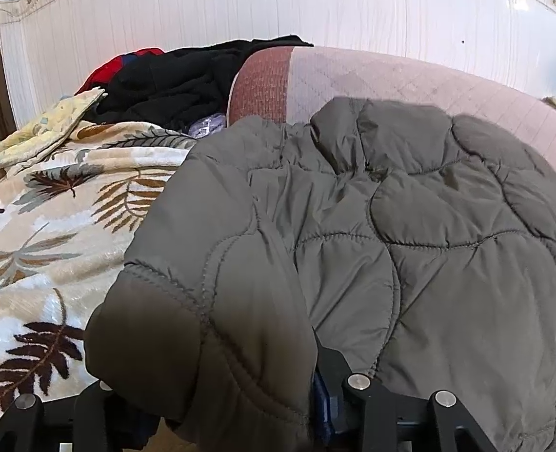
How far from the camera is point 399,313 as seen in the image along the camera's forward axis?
0.128m

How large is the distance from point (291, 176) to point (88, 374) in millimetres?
192

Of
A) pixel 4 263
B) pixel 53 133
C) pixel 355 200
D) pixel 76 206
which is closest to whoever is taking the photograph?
pixel 355 200

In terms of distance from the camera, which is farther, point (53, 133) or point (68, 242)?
point (53, 133)

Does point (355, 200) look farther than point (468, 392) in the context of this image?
Yes

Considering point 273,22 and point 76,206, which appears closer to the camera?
point 76,206

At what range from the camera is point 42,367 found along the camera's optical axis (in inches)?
5.76

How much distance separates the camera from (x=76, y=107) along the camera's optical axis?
501 millimetres

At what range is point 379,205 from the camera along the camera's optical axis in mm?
175

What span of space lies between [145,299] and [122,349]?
1.5 cm

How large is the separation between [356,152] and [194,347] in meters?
0.184

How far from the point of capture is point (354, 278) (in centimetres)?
13.8

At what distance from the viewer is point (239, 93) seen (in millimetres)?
463

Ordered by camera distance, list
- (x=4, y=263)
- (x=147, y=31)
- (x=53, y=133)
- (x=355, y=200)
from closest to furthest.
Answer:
(x=355, y=200), (x=4, y=263), (x=53, y=133), (x=147, y=31)

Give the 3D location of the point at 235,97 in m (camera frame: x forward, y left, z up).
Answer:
(0.472, 0.066, 0.217)

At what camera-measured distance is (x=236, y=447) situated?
6.7 centimetres

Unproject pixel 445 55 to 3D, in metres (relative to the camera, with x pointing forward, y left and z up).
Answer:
(0.554, -0.415, 0.409)

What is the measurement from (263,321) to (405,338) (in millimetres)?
77

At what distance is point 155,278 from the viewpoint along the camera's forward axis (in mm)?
77

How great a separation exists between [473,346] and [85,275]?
29.1 cm

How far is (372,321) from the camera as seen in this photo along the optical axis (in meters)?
0.125

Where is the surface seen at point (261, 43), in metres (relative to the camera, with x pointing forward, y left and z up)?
(0.536, 0.021, 0.374)

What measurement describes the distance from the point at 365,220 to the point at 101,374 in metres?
0.149
